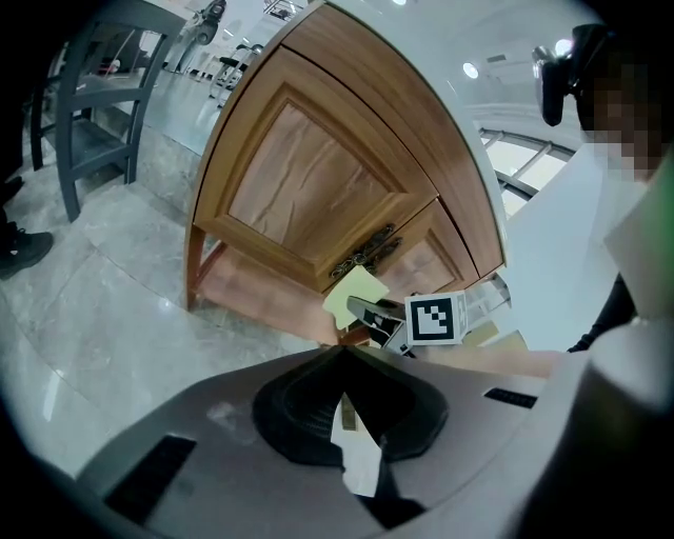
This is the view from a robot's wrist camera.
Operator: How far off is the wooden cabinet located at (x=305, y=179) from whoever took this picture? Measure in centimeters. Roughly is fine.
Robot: 19 cm
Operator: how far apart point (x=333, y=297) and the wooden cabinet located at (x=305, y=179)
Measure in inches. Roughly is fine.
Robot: 8 in
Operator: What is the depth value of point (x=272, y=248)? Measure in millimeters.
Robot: 251 mm
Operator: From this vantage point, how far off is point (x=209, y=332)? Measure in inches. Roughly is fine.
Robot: 16 in
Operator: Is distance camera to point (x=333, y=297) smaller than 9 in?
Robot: no
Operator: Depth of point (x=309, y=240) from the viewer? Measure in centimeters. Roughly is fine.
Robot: 25 cm
